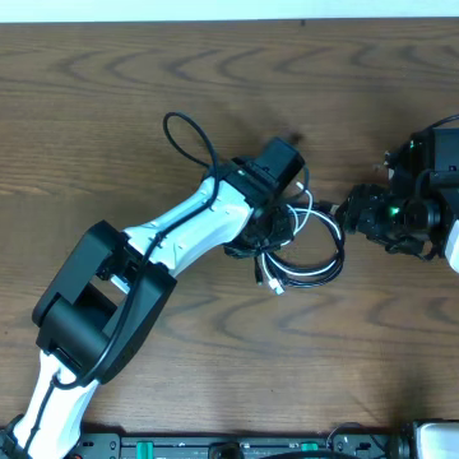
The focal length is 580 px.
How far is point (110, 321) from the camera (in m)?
0.506
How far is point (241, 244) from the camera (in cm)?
83.6
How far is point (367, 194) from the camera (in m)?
0.750
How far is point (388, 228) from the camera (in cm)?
73.2
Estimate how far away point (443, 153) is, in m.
0.639
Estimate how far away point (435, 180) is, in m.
0.639
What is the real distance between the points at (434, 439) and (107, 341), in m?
0.390
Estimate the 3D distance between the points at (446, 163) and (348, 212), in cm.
15.7
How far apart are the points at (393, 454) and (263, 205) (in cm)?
35.2
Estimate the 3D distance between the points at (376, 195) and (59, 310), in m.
0.446
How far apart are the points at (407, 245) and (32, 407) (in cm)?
50.7
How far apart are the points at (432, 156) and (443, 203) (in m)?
0.086
